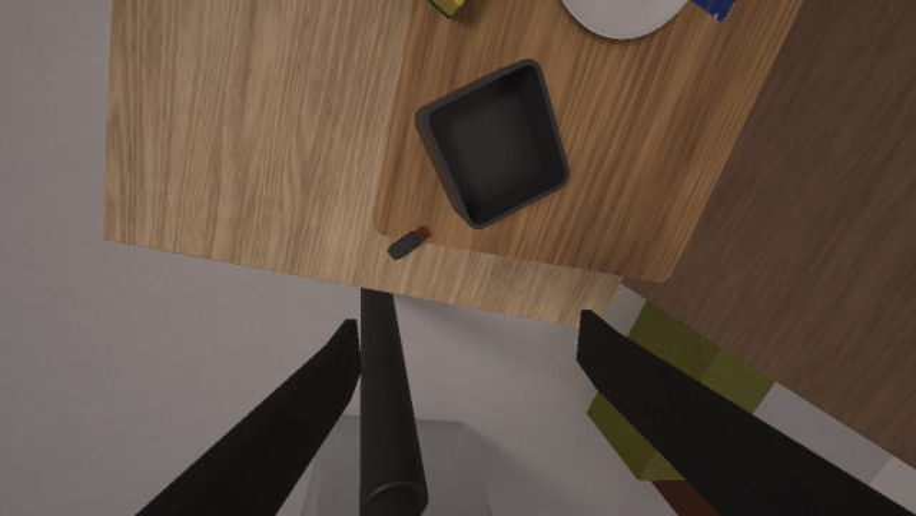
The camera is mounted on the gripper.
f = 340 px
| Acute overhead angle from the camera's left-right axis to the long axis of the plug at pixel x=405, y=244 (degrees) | 31 |
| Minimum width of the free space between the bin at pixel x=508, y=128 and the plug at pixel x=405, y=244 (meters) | 0.033 |
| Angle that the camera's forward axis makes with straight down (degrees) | 26 |
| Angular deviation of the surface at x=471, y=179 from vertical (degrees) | 90 |
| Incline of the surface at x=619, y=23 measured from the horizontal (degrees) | 21 |
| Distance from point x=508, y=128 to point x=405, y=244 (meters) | 0.147 |
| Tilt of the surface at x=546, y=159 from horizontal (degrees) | 89 |
